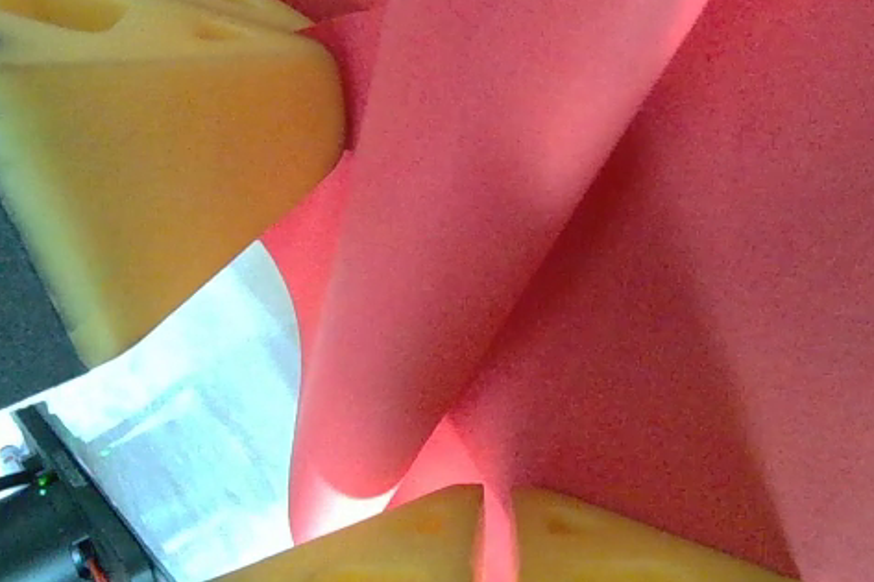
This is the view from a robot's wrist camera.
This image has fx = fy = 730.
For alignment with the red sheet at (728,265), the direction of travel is right.
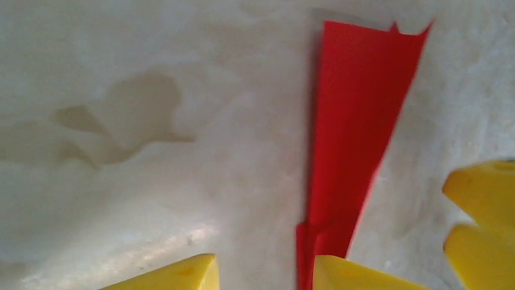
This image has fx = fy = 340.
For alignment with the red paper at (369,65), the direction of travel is right.
